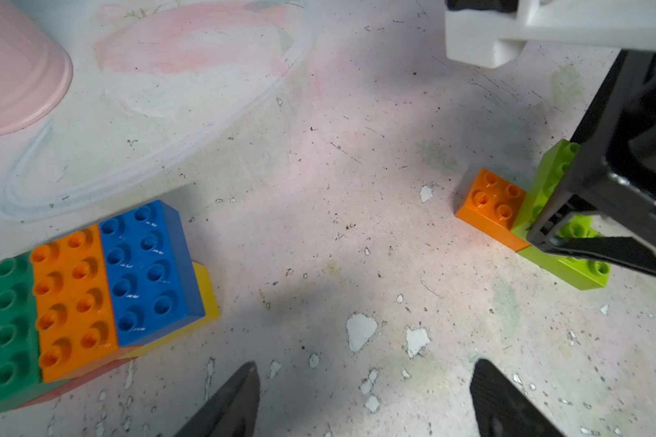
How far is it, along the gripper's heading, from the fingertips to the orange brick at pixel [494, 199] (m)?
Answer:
Around 0.102 meters forward.
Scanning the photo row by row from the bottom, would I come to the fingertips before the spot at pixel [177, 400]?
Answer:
No.
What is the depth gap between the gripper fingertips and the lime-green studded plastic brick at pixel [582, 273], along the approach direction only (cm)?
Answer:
7.4 centimeters from the fingertips.
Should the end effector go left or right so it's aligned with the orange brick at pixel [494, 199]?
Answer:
It's right for the orange brick at pixel [494, 199].
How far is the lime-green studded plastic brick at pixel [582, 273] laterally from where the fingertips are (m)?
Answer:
Just about 0.134 meters to the right.
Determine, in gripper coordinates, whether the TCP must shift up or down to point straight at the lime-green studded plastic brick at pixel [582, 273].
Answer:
Shift down.
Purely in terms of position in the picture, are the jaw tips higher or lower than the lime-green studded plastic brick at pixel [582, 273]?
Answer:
In the picture, the jaw tips appear lower than the lime-green studded plastic brick at pixel [582, 273].
